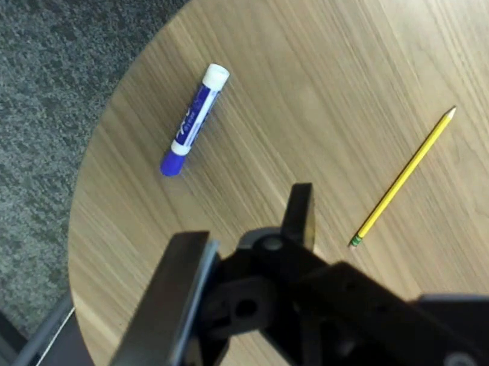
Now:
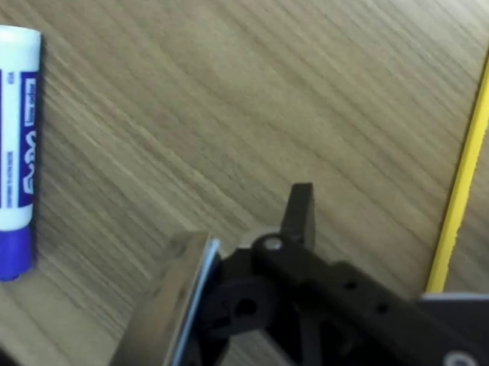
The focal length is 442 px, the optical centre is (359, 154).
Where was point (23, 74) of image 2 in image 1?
[217, 92]
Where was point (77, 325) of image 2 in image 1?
[189, 203]
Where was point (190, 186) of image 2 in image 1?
[273, 158]
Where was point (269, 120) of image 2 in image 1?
[321, 142]
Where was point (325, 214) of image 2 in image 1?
[330, 187]
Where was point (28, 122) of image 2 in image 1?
[209, 111]
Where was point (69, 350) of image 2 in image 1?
[179, 213]
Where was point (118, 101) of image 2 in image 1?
[253, 112]
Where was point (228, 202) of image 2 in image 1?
[288, 170]
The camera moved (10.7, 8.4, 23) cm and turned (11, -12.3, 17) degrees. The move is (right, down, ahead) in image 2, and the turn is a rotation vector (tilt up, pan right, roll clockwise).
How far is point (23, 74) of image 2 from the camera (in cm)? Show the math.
Same point in image 1: (217, 92)
Lens distortion: small
Without the rotation = (217, 92) rotated by (-11, 12.3, -17) degrees = (316, 206)
Parallax in x = 316 - 23 = 293 px
Pixels from centre = 316 - 359 = -43 px
Depth = (focal length * move right - pixels from centre * move ahead) / parallax = (442 * 10.7 - (-43) * 23) / 293 = (4729.4 - (-989)) / 293 = 5718.4 / 293 = 19.5 cm
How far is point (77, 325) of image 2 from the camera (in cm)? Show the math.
Same point in image 1: (189, 203)
Lens distortion: small
Without the rotation = (189, 203) rotated by (-11, 12.3, -17) degrees = (318, 320)
Parallax in x = 318 - 77 = 241 px
Pixels from centre = 318 - 359 = -41 px
Depth = (focal length * move right - pixels from centre * move ahead) / parallax = (442 * 10.7 - (-41) * 23) / 241 = (4729.4 - (-943)) / 241 = 5672.4 / 241 = 23.5 cm
